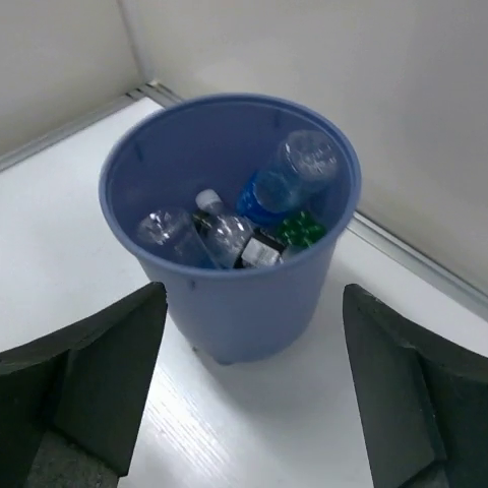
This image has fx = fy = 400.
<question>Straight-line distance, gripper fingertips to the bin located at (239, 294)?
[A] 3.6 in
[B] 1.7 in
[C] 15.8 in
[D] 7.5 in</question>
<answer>D</answer>
